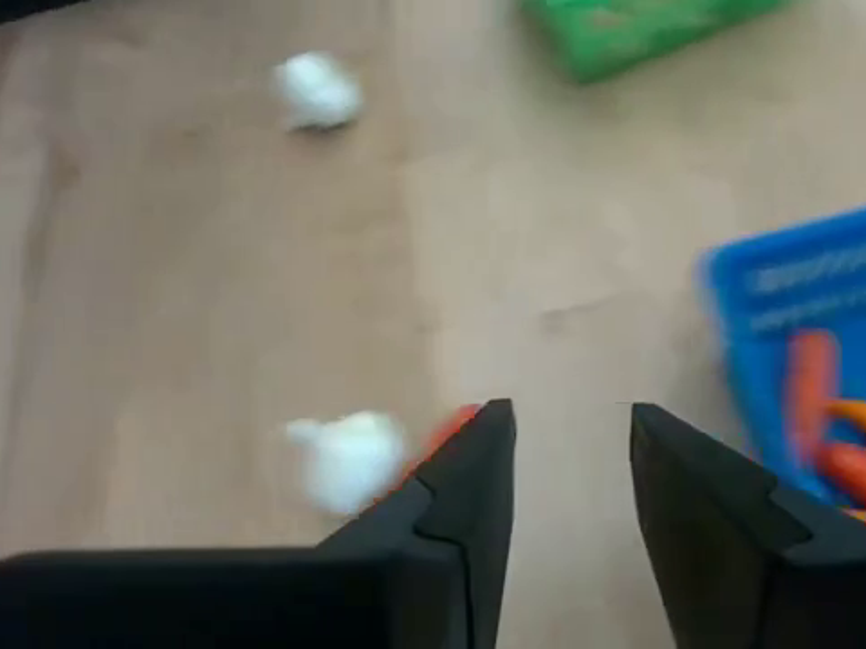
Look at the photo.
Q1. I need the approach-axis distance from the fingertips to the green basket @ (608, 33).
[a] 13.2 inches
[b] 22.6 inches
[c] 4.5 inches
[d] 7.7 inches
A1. d

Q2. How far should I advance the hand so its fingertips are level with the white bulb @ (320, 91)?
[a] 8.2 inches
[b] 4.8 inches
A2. a

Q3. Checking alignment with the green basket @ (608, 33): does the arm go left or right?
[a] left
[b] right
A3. b

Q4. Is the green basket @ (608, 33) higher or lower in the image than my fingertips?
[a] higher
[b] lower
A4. a

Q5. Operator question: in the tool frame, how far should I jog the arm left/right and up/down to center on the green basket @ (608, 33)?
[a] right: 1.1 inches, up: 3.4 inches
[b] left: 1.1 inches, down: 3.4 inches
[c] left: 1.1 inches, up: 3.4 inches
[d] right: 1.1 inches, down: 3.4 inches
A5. a

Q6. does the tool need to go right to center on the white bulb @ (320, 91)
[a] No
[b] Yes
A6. a

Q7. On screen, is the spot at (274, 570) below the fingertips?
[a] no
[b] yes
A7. b

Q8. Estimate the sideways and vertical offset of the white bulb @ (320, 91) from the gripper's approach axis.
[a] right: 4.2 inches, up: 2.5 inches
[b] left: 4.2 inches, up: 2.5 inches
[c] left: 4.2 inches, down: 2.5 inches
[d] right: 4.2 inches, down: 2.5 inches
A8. b

